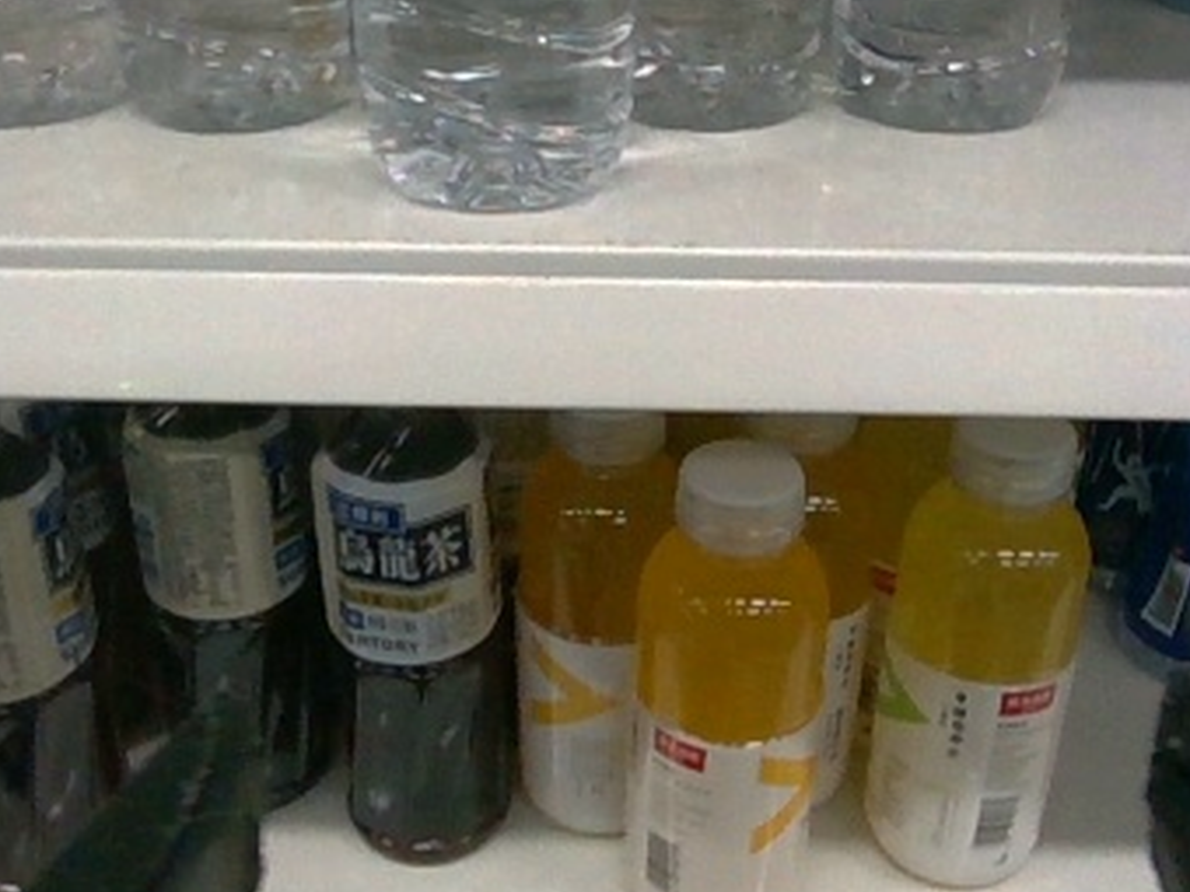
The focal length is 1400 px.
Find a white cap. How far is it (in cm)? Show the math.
Location: (736, 491)
Edges: (677, 498), (803, 498)
Size in the image = 803 − 677 = 126 px
Real size ≈ 3.9 cm
Depth = focal length × real size ÷ size in the image = 1400 × 3.9 ÷ 126 = 43.3 cm
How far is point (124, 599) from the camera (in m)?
0.52
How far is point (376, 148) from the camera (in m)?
0.33
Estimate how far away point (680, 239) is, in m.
0.31
